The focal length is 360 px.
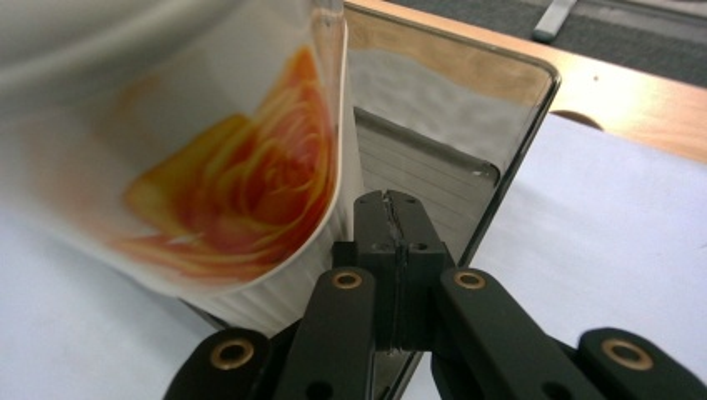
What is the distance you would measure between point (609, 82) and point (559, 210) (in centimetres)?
13.4

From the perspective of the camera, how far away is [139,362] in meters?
0.179

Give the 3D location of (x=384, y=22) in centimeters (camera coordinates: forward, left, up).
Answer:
(17.8, -1.6, 8.7)

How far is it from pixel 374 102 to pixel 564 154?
119 millimetres

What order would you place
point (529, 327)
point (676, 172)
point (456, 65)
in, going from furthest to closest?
point (676, 172) → point (456, 65) → point (529, 327)

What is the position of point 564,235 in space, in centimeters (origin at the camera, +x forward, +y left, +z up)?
(19.1, -11.2, -1.9)

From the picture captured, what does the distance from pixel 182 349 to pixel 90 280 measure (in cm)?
7.3

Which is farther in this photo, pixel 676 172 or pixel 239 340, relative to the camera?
pixel 676 172

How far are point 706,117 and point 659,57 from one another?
3.646ft

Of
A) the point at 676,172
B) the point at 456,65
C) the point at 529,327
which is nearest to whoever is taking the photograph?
the point at 529,327

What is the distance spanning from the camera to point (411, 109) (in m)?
0.217

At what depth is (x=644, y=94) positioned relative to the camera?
0.832 feet

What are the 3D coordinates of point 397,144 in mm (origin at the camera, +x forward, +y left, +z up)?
(228, -28, 35)

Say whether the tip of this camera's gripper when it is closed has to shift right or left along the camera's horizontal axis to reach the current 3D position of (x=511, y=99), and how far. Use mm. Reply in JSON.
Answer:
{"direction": "right", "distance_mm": 66}

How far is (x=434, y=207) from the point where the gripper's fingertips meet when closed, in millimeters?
100

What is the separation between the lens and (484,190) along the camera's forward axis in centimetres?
20.7

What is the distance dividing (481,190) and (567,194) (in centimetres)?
4.8

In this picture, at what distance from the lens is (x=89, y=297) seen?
19.8 cm

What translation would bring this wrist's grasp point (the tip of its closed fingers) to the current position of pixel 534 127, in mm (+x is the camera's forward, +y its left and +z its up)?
(23, -59, 34)

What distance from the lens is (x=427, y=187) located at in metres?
0.212

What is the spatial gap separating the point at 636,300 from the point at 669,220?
5.2 centimetres

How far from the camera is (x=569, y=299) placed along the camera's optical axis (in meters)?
0.175

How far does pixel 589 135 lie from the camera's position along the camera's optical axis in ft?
0.723

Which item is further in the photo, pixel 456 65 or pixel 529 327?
pixel 456 65

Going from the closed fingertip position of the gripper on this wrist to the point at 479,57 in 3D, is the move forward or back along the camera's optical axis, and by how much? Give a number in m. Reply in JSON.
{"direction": "forward", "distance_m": 0.052}

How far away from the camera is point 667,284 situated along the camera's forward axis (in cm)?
17.5
